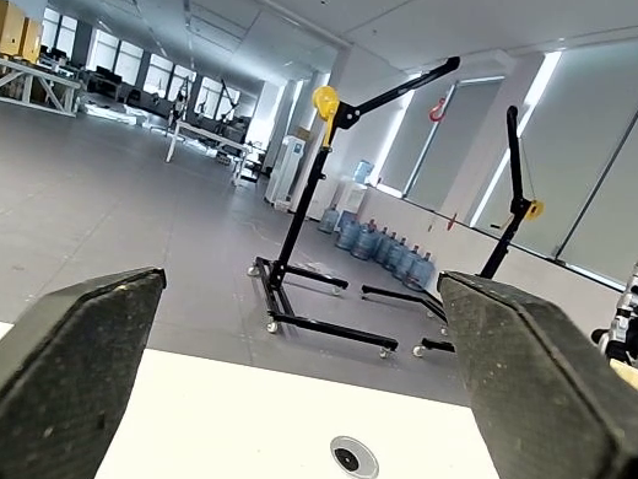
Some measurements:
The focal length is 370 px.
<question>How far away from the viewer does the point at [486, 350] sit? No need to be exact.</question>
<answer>8 centimetres</answer>
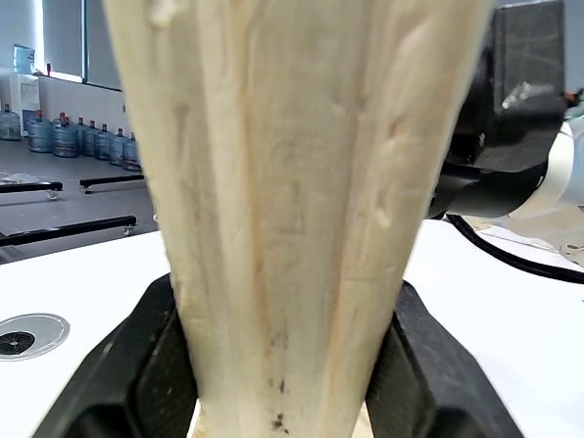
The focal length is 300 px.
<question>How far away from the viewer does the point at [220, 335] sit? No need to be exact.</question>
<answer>6 centimetres</answer>
